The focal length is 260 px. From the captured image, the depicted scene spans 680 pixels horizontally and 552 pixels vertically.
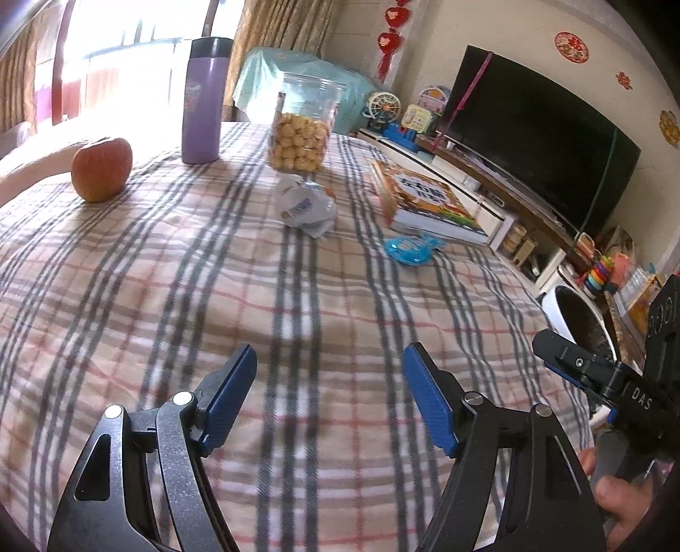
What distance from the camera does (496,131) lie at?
3.693 ft

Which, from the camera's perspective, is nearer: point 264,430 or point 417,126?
point 264,430

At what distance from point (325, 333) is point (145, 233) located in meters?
0.18

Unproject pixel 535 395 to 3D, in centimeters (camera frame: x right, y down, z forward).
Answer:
(20.7, 11.6, 18.0)

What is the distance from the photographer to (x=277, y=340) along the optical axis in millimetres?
164

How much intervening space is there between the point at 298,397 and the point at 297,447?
32 mm

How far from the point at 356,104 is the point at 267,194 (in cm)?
170.2

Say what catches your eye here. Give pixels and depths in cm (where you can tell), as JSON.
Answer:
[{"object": "plaid tablecloth", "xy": [298, 306], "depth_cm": 19.0}, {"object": "flat blue wrapper", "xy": [411, 249], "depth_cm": 25.1}, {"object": "picture book", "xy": [425, 200], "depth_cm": 35.4}, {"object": "purple flask", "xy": [203, 101], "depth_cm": 27.1}, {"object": "red apple", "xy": [101, 169]}, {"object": "crumpled white wrapper", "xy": [305, 208], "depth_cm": 24.0}]

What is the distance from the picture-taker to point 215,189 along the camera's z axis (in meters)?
0.29

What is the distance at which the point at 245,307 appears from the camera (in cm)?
17.3

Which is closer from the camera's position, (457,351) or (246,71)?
(457,351)

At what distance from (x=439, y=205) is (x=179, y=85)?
142.93 inches

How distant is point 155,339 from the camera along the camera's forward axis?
143 mm

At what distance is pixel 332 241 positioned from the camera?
0.26m

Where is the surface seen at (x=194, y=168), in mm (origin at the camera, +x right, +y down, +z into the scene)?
(-191, -160, 320)

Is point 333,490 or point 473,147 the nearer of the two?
point 333,490

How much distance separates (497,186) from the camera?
3.721 ft

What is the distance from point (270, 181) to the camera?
33.0 centimetres
